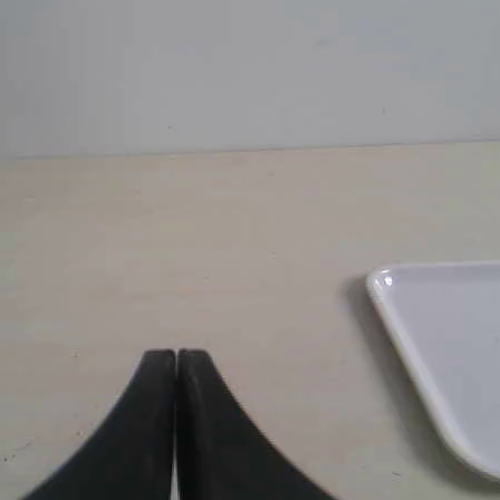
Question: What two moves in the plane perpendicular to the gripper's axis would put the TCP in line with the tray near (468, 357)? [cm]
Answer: right 19.0 cm, down 12.6 cm

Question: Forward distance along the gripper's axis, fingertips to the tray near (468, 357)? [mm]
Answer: 214 mm

